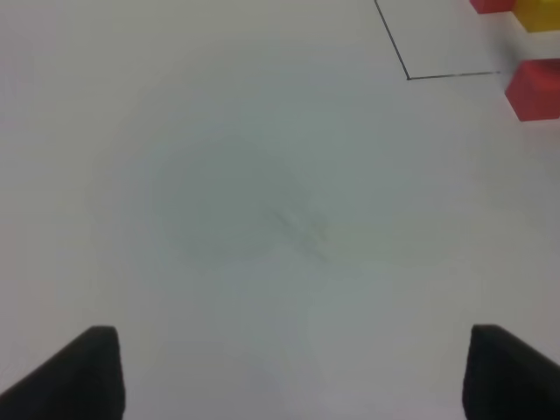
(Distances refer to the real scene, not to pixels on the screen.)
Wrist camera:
Euclidean distance pixel 58,80 to pixel 260,277: 273 millimetres
range to pixel 506,270: 415 millimetres
pixel 372,36 z distance from camera: 571 millimetres
pixel 142,278 depth estimate: 382 millimetres
